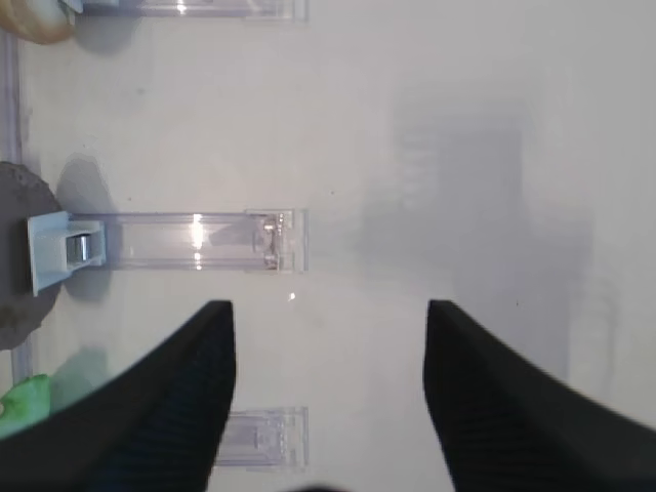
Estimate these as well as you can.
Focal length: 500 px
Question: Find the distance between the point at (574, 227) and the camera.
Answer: 30.3 centimetres

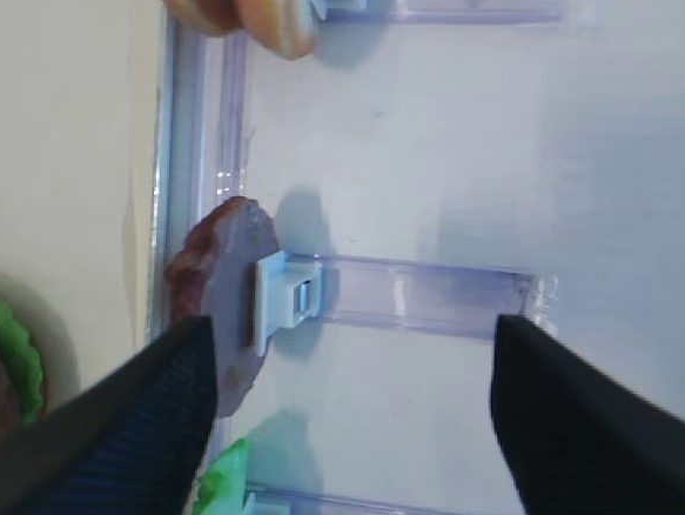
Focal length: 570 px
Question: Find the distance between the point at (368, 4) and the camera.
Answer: 27.0 centimetres

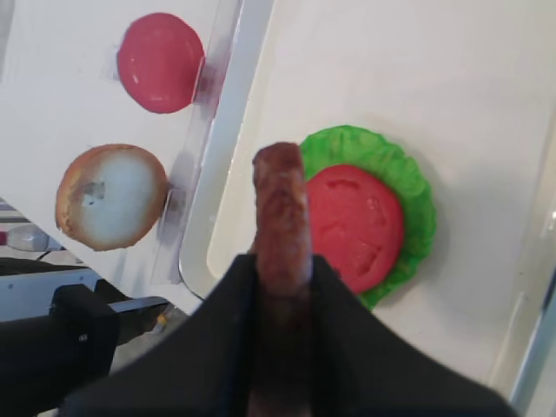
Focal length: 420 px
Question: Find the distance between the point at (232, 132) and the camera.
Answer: 35.8 centimetres

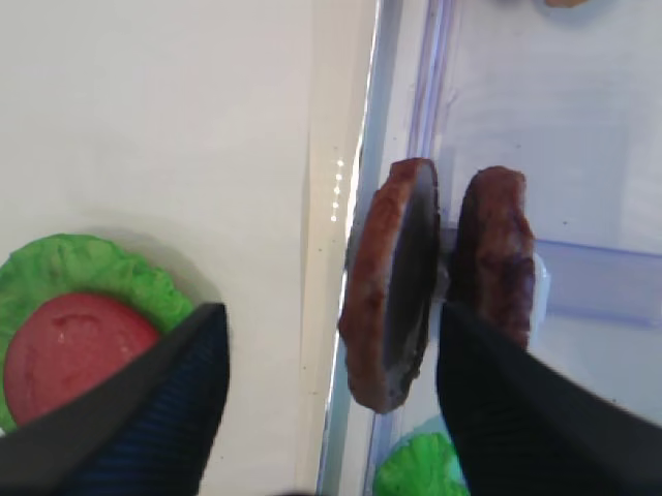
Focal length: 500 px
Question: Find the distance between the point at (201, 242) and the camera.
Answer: 25.2 centimetres

